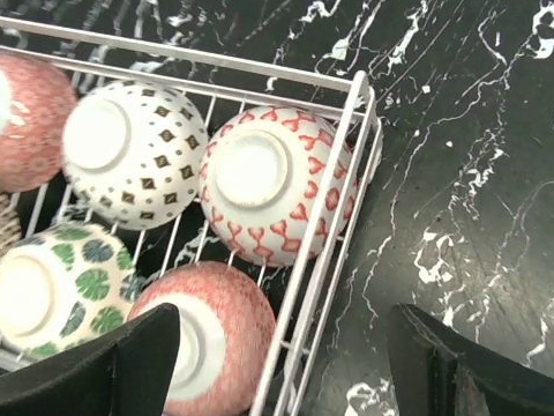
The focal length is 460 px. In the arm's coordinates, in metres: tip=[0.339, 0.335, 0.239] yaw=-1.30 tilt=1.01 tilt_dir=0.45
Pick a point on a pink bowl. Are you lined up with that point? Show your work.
Pink bowl: pixel (229, 322)
Going straight down, the gripper lands at: (366, 308)
Offset right in the picture: about -0.077 m
Offset up in the picture: about -0.009 m
Picture right, in the arm's axes = (cos(yaw), sin(yaw)) = (cos(-1.30), sin(-1.30)) = (0.267, -0.964)
Picture up, in the arm's axes = (-sin(yaw), cos(yaw)) = (0.964, 0.267)
Move = offset right * picture right + offset up * picture up = -0.077 * (0.267, -0.964) + (-0.009) * (0.964, 0.267) = (-0.029, 0.072) m
New position = tip + move = (0.339, 0.335) + (-0.029, 0.072) = (0.310, 0.407) m
Distance to move = sqrt((-0.029)^2 + 0.072^2) = 0.078 m
Lined up (within 0.02 m)? 0.078 >= 0.02, so no
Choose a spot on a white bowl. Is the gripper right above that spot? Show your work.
White bowl: pixel (134, 134)
Going straight down, the gripper lands at: (366, 308)
Offset right in the picture: about -0.142 m
Offset up in the picture: about 0.119 m
Picture right, in the arm's axes = (cos(yaw), sin(yaw)) = (cos(-1.30), sin(-1.30)) = (0.267, -0.964)
Picture up, in the arm's axes = (-sin(yaw), cos(yaw)) = (0.964, 0.267)
Move = offset right * picture right + offset up * picture up = -0.142 * (0.267, -0.964) + 0.119 * (0.964, 0.267) = (0.077, 0.169) m
New position = tip + move = (0.339, 0.335) + (0.077, 0.169) = (0.416, 0.504) m
Distance to move = sqrt(0.077^2 + 0.169^2) = 0.186 m
Lined up (within 0.02 m)? 0.186 >= 0.02, so no
